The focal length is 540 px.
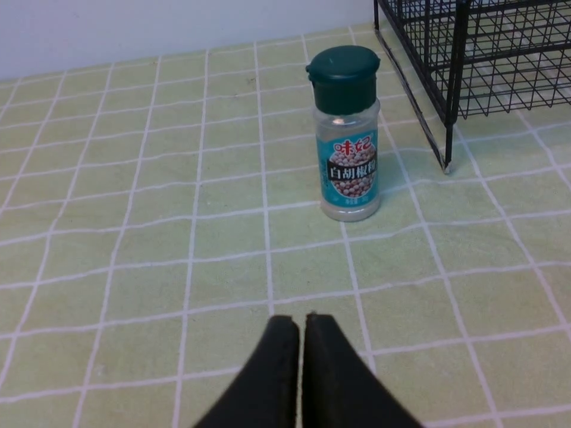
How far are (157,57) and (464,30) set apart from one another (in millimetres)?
350

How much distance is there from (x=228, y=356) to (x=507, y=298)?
0.149 metres

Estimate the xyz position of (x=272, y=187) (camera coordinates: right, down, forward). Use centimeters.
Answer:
(-0.9, -1.8, 37.4)

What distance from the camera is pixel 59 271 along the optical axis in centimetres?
33.6

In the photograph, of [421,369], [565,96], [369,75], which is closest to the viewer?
[421,369]

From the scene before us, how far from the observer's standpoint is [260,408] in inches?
3.07

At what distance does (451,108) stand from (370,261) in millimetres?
106

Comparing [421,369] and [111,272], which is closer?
[421,369]

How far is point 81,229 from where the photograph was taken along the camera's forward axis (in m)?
0.365

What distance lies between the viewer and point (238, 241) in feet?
1.111

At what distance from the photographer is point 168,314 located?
30.0cm

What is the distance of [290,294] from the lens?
0.301 metres

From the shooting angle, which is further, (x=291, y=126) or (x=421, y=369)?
(x=291, y=126)

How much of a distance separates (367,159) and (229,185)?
112 millimetres

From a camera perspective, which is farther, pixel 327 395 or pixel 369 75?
pixel 369 75

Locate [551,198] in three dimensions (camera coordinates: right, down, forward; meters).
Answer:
(0.164, -0.010, 0.332)

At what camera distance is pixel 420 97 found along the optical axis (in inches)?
16.99

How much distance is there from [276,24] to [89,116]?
204mm

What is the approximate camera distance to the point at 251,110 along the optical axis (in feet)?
1.488

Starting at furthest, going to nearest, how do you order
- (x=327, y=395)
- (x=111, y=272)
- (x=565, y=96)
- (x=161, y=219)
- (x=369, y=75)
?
(x=565, y=96)
(x=161, y=219)
(x=111, y=272)
(x=369, y=75)
(x=327, y=395)

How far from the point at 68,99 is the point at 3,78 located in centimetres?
10.3

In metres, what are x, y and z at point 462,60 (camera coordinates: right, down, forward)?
(0.100, -0.087, 0.304)

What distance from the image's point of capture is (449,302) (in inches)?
11.13
